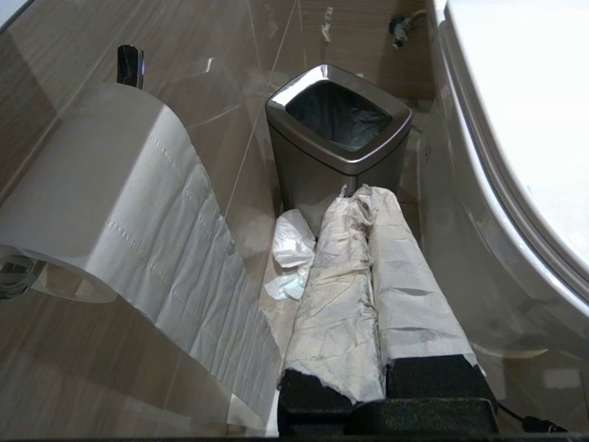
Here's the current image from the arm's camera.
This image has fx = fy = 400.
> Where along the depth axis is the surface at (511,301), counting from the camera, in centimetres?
Approximately 44.5 cm
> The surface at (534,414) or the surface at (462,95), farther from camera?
The surface at (534,414)
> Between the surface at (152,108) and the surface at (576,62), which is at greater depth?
The surface at (576,62)
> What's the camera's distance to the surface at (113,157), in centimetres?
Approximately 20.1 cm
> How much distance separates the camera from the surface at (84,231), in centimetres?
Approximately 17.9 cm
